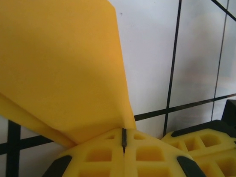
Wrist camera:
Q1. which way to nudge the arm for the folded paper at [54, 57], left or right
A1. The answer is left.

